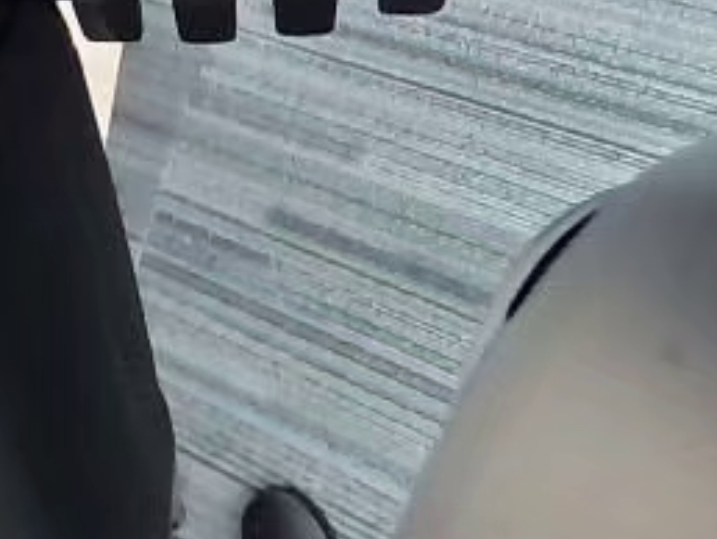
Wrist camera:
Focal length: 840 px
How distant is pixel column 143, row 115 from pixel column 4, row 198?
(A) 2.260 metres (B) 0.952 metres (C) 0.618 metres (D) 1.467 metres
C
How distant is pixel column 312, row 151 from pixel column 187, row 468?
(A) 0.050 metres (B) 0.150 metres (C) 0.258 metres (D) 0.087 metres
C
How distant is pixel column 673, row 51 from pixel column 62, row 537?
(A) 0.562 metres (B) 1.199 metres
A
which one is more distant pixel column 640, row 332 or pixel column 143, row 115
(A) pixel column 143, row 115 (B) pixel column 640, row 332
A
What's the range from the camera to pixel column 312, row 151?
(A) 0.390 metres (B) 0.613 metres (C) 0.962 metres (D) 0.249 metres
B
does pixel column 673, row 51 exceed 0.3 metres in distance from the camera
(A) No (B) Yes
B
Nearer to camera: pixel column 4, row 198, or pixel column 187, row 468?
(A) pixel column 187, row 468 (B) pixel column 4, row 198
B
